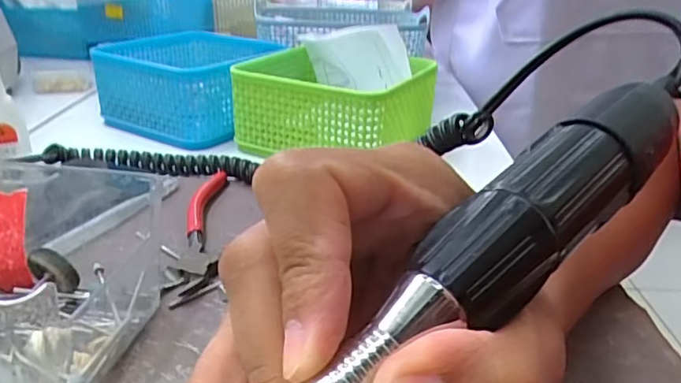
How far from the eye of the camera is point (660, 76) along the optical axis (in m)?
0.695

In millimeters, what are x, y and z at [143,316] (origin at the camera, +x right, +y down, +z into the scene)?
(-84, 54, 245)

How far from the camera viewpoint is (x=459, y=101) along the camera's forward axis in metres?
0.654

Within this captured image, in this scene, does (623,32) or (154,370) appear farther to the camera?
(623,32)

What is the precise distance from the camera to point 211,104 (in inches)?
17.60

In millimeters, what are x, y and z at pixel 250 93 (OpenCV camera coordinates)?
(-66, -72, 419)

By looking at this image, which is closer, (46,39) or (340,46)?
(340,46)

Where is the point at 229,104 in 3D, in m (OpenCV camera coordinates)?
(-0.089, -0.070, 0.459)

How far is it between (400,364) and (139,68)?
15.60 inches

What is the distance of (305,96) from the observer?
0.400 metres

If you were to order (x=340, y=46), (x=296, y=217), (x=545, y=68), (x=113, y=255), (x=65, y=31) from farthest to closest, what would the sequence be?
(x=65, y=31)
(x=545, y=68)
(x=340, y=46)
(x=113, y=255)
(x=296, y=217)

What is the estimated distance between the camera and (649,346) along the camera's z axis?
246 millimetres

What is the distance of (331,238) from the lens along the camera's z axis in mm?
120

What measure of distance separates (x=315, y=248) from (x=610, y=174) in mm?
85

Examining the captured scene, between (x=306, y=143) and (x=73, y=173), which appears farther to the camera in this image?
(x=306, y=143)

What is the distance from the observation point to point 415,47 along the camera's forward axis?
544 millimetres

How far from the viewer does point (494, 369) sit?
0.363 feet

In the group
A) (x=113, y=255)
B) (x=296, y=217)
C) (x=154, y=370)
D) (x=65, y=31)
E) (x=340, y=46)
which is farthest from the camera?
(x=65, y=31)

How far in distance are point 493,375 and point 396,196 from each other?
0.155 feet

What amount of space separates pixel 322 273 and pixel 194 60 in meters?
0.503

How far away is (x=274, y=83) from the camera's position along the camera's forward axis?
406 mm

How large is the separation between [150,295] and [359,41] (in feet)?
0.908

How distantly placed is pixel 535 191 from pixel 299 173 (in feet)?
0.194
